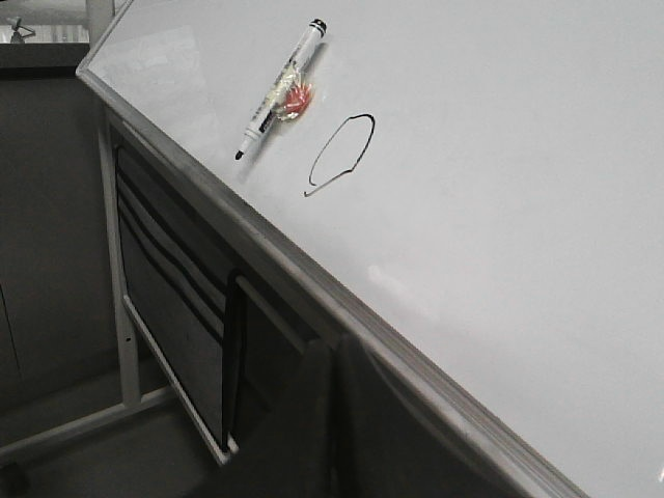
the spot at [289, 432] further than 40 mm from cam
Write 1 for yes and 0 for no.
1

ok so the spot at [21, 296] and the spot at [302, 60], which one is further away from the camera in this shot
The spot at [21, 296].

How far away does the spot at [556, 472] sit from the point where this was shot, in mm? Roughly is fine.
Approximately 235 mm.

How far from the camera would you say the spot at [286, 390] is, in mm? Roughly is fine.
Approximately 90 mm.

Which is the more distant of the spot at [216, 446] and the spot at [339, 50]?
The spot at [216, 446].

how far apart the spot at [289, 432] and the spot at [286, 390]
Measure in mm. Roughly is fine.
Approximately 14 mm.

Estimate how far the spot at [339, 50] lies from the spot at [556, 472] in the physical scene. Measure in mm. Roughly is fine.
Approximately 349 mm.

